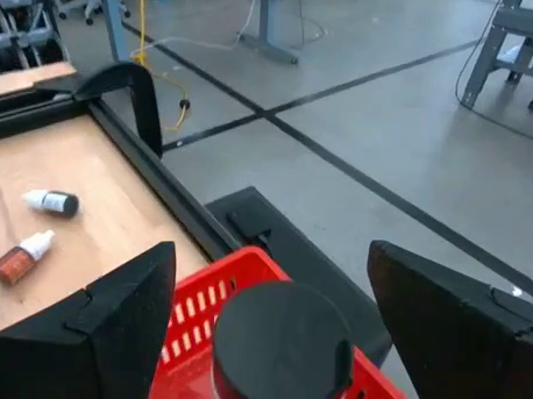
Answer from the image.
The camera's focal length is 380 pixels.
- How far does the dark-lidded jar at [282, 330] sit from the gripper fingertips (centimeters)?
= 2.8
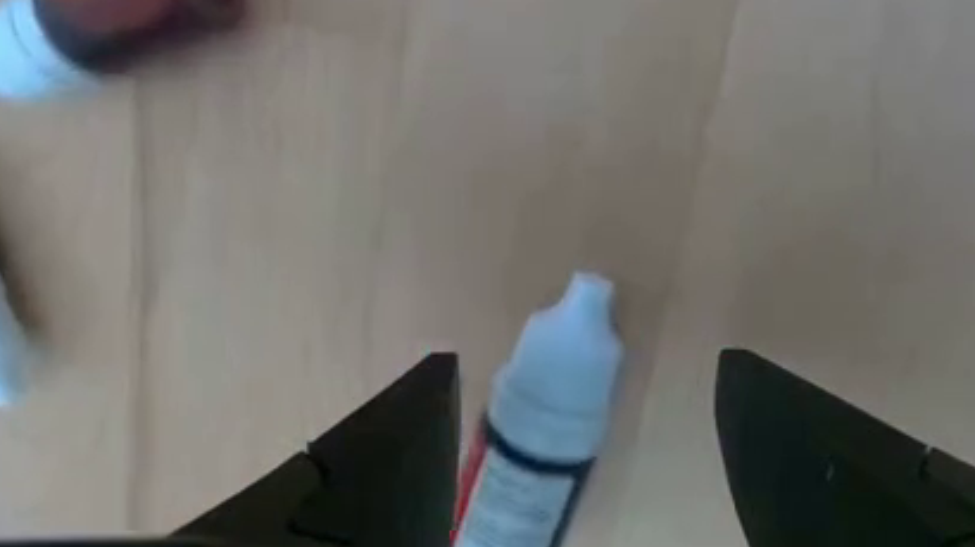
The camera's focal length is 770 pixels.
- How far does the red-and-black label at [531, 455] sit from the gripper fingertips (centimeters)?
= 1.4
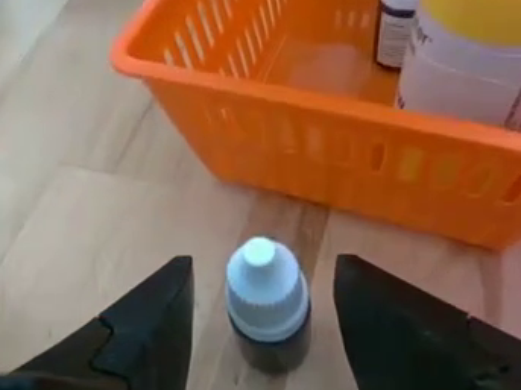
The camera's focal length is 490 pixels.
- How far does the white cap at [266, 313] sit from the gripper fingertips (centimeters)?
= 1.6
